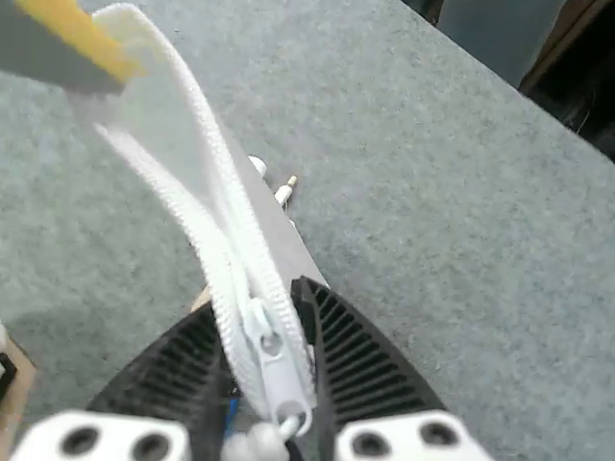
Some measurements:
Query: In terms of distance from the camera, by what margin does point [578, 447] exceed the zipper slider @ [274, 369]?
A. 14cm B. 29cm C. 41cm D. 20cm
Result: D. 20cm
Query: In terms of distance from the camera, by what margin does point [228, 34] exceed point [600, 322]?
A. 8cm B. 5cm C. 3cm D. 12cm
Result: A. 8cm
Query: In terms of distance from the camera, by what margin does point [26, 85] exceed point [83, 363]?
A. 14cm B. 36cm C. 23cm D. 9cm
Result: D. 9cm
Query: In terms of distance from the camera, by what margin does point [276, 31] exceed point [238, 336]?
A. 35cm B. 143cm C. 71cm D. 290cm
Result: A. 35cm
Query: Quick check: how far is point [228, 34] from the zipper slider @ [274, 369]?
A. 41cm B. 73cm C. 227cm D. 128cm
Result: A. 41cm
